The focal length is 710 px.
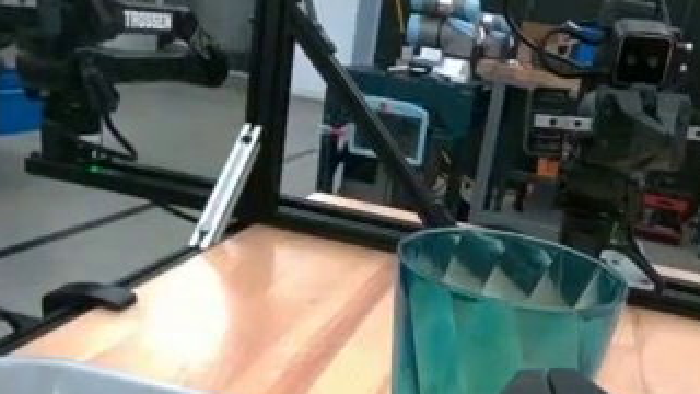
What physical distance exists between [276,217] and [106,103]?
0.22 meters

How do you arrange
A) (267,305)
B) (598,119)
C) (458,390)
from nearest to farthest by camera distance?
(458,390) → (598,119) → (267,305)

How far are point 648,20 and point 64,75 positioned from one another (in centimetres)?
58.6

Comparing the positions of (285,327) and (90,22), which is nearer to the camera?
(285,327)

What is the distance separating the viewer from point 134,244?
10.340 ft

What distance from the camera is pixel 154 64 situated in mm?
833

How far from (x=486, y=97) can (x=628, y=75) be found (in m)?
1.85

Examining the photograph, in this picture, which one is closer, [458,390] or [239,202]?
[458,390]

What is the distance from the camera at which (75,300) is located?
55.9cm

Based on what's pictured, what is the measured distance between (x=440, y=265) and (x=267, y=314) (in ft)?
1.01

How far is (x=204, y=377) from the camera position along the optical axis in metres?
0.47

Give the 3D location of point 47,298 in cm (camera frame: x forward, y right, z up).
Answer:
(55.8, -21.7, -7.6)

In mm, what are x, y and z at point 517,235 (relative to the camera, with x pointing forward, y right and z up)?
(291, 70, -16)

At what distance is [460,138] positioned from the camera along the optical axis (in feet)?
7.89

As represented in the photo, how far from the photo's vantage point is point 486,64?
91.94 inches

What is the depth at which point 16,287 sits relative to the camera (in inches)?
102.36

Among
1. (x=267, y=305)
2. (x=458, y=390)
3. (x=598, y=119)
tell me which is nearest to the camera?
(x=458, y=390)

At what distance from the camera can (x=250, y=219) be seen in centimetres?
79.7

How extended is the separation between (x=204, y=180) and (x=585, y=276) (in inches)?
25.29

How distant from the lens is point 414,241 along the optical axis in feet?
0.90

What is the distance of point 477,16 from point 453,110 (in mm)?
327

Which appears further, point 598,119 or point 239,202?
point 239,202

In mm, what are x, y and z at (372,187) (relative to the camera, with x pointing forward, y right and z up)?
(2789, 97, 35)
